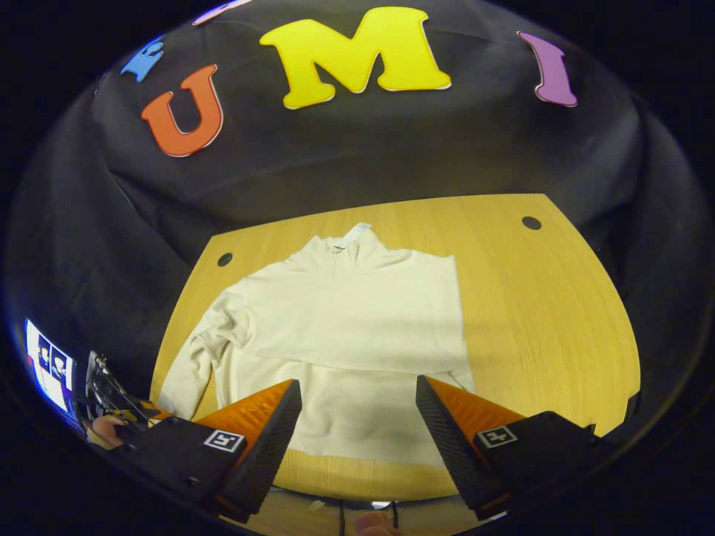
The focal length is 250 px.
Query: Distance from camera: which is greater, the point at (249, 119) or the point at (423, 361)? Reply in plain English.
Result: Of the point at (249, 119) and the point at (423, 361), the camera is farther from the point at (249, 119).
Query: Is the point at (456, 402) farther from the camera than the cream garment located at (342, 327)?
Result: No
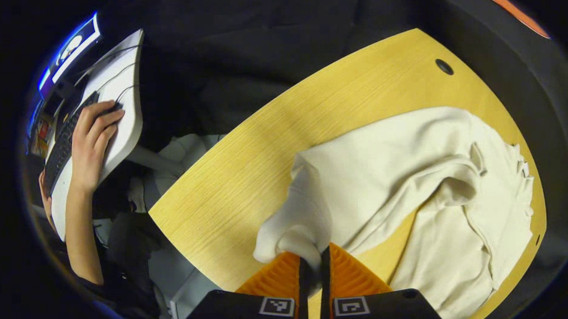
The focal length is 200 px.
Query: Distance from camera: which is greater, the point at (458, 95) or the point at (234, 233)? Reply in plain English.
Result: Of the point at (458, 95) and the point at (234, 233), the camera is farther from the point at (458, 95).
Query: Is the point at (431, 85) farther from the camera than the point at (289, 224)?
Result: Yes
